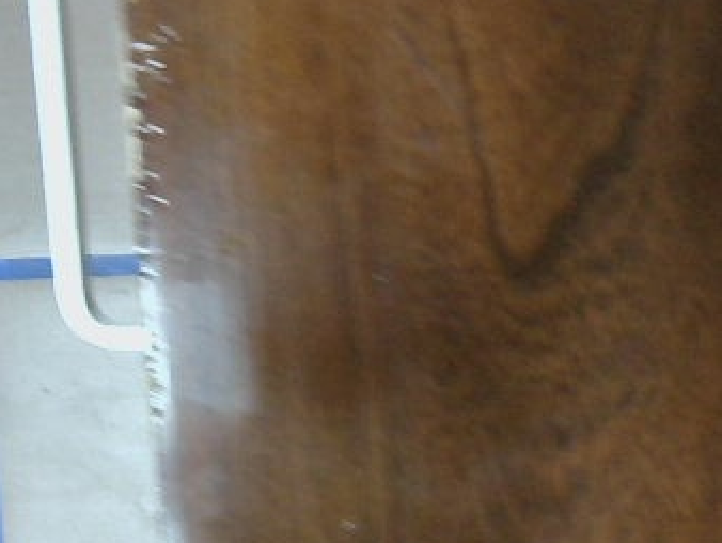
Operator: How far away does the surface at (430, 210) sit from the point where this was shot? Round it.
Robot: About 26 centimetres.
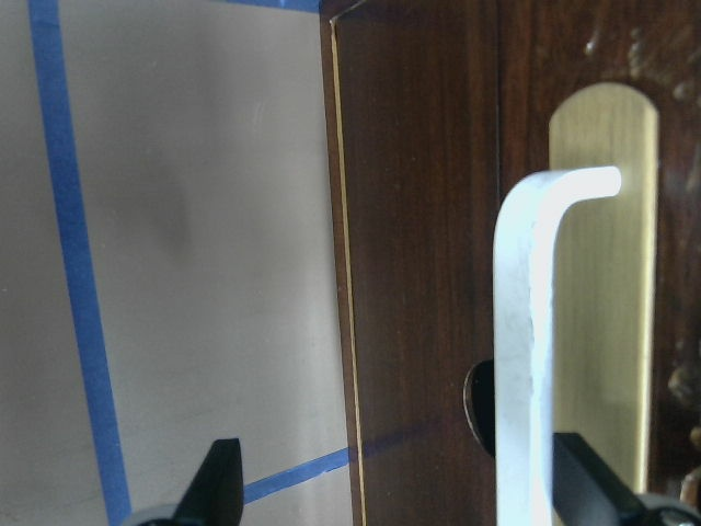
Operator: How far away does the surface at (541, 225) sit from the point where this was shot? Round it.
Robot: About 12 centimetres.
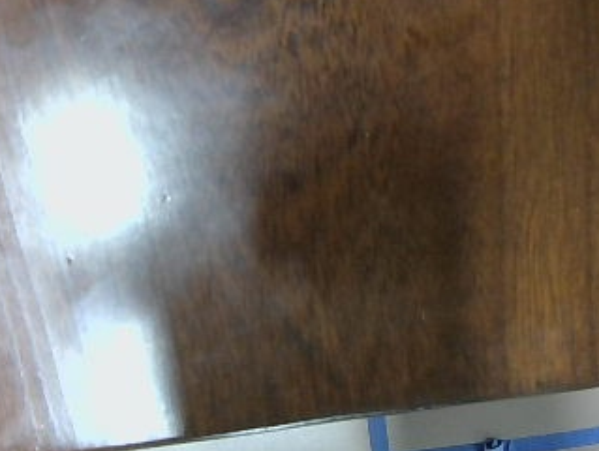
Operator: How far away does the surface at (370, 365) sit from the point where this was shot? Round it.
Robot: About 25 centimetres.
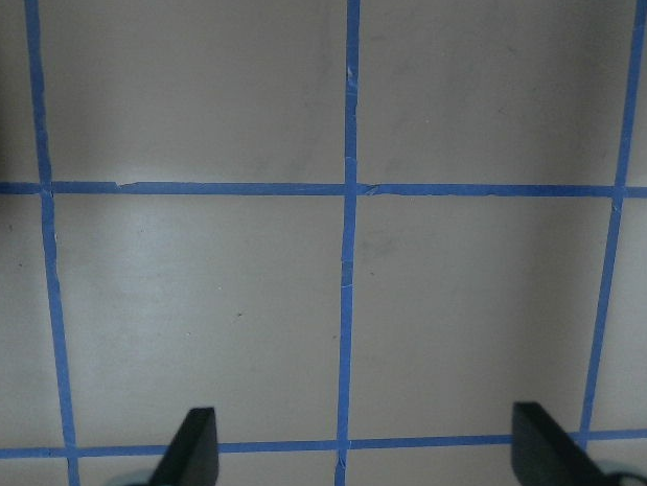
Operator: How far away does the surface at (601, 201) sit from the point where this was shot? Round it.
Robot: About 43 centimetres.
